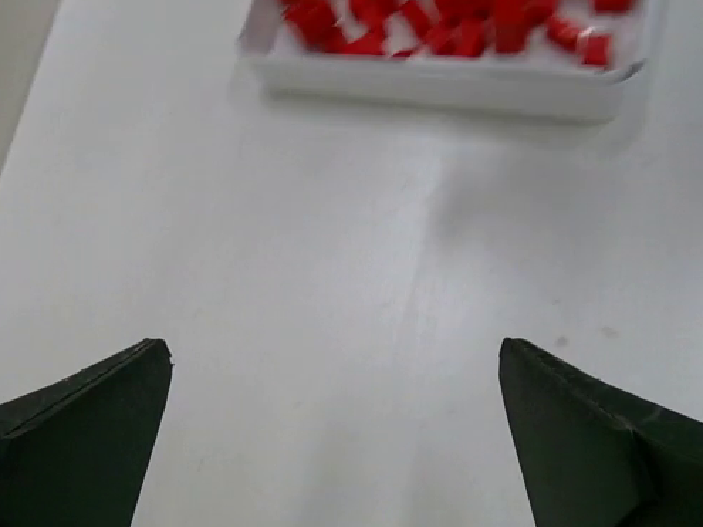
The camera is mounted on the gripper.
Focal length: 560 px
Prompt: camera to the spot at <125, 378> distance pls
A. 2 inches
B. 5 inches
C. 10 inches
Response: B. 5 inches

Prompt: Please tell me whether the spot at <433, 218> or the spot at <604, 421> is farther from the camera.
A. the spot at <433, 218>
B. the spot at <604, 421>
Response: A. the spot at <433, 218>

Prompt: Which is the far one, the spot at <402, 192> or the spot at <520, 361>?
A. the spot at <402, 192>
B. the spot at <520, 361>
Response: A. the spot at <402, 192>

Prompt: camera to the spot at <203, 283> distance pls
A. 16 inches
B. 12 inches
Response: A. 16 inches

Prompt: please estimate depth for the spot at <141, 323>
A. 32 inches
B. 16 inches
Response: B. 16 inches

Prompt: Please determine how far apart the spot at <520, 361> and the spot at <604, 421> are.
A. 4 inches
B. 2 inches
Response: B. 2 inches

